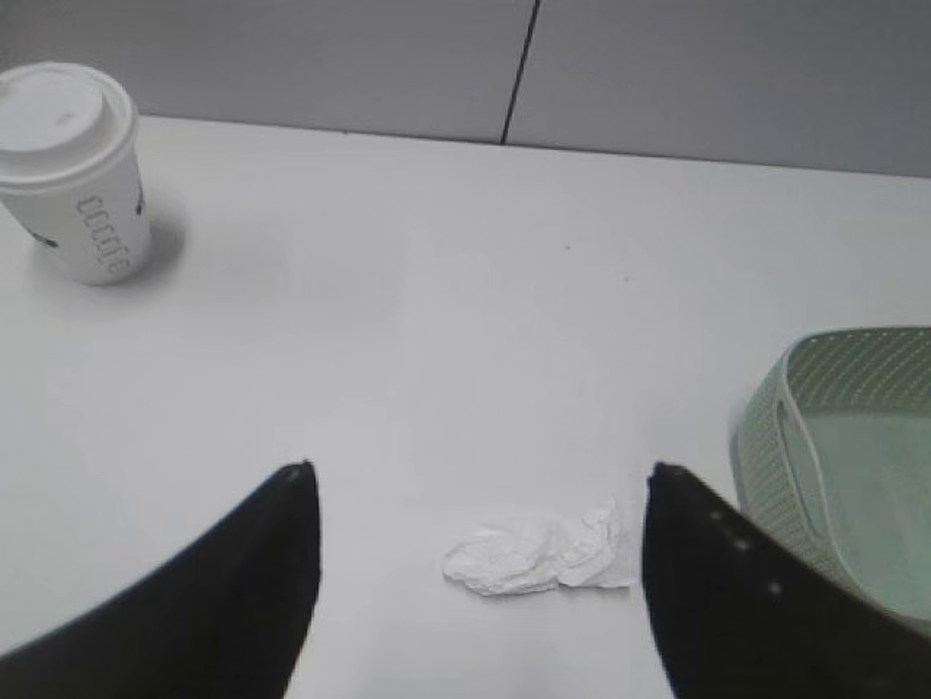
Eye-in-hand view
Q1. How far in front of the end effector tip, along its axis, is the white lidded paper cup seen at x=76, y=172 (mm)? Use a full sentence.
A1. Along where the gripper points, the separation between its tips and the white lidded paper cup seen at x=76, y=172 is 266 mm.

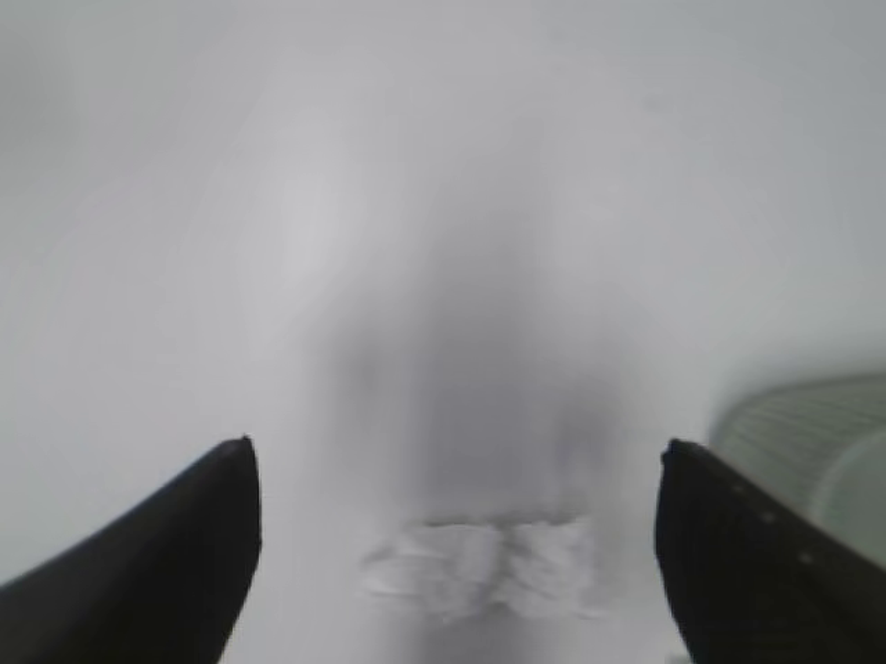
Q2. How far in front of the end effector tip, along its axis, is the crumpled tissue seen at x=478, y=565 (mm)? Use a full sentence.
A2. Along where the gripper points, the separation between its tips and the crumpled tissue seen at x=478, y=565 is 127 mm.

